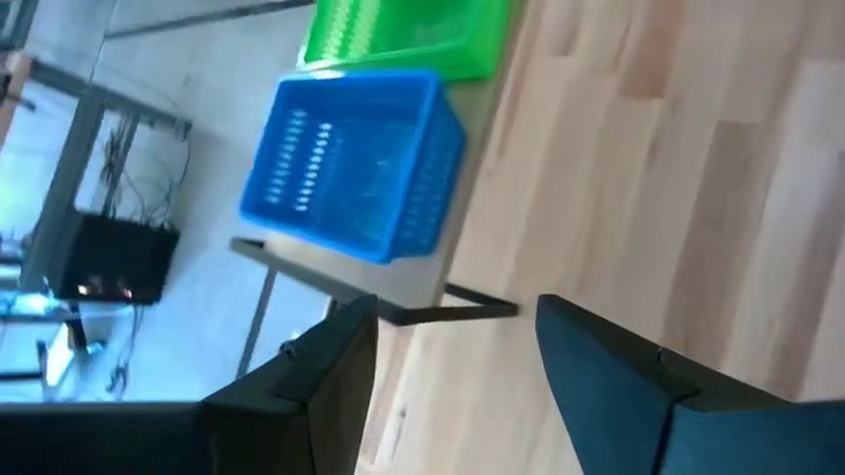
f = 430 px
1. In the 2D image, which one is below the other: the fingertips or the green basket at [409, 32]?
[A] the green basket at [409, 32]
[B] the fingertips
[B]
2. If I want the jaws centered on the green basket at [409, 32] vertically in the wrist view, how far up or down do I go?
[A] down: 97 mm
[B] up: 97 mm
[B]
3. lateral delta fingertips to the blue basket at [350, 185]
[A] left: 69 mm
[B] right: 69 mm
[A]
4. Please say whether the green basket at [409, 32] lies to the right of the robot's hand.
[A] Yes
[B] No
[B]
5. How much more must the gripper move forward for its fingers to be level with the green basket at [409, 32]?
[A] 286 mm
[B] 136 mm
[A]
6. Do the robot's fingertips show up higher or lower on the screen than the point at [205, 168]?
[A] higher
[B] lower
[B]
